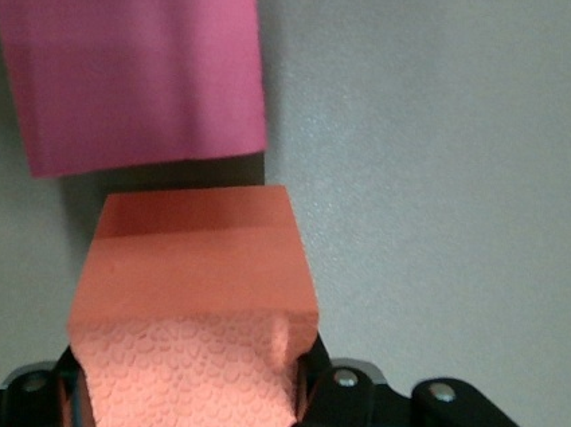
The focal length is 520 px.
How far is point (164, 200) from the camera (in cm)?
16.7
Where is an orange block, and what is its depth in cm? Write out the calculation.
Location: (192, 321)
Opposite edges: (69, 322), (316, 322)
Size in pixels = 316 - 69 = 247 px
Physical size ≈ 5.7 cm
Distance = focal length × physical size / size in pixels = 520 × 5.7 / 247 = 12.0 cm
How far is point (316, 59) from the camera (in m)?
0.185
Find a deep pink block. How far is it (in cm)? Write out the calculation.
Location: (126, 10)
Opposite edges: (5, 52), (257, 25)
Size in pixels = √((257 - 5)² + (52 - 25)²) = 253 px
Physical size ≈ 5.8 cm
Distance = focal length × physical size / size in pixels = 520 × 5.8 / 253 = 11.9 cm
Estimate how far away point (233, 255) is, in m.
0.139
